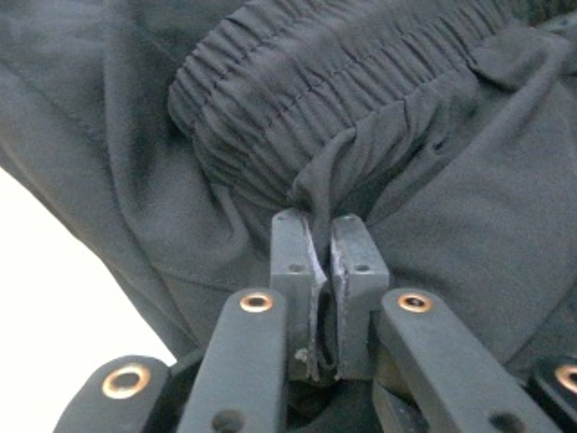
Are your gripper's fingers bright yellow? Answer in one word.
No

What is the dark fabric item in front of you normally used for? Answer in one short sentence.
It looks like a garment, which is normally worn on the body.

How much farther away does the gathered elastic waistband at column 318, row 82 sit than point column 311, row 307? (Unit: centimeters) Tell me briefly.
Depth difference is 2.6 centimetres.

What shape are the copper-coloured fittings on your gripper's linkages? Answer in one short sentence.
They are round rings with a hole in the middle.

